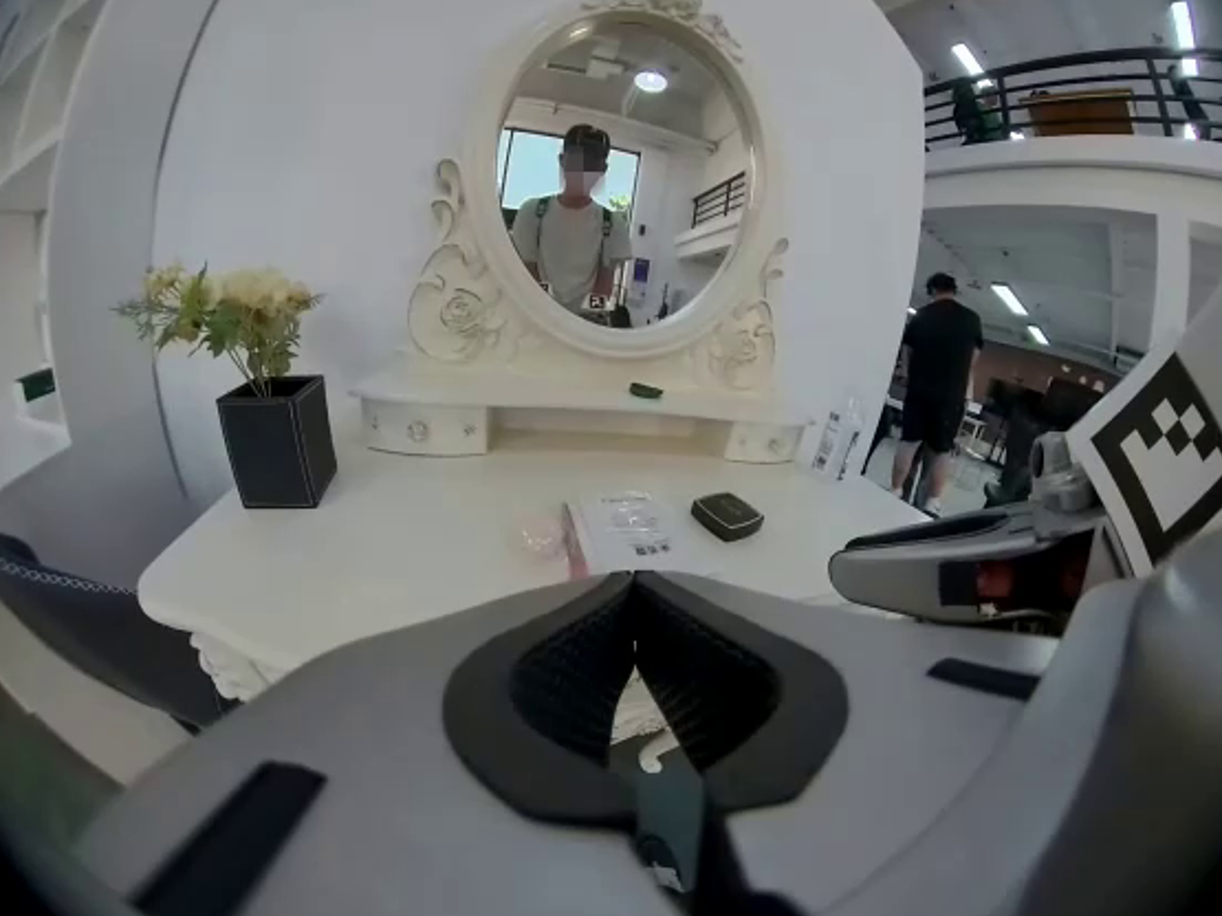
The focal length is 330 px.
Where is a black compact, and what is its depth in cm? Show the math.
Pixel: (729, 516)
Endpoints: (699, 498), (754, 534)
Span in pixels = √((754 - 699)² + (534 - 498)²) = 66 px
True span ≈ 7.5 cm
Distance from the camera = focal length × true span / span in pixels = 330 × 7.5 / 66 = 37.5 cm
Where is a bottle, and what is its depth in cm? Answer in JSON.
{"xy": [846, 421], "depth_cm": 48.8}
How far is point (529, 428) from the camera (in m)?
0.553
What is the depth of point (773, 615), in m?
0.075
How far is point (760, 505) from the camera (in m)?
0.428
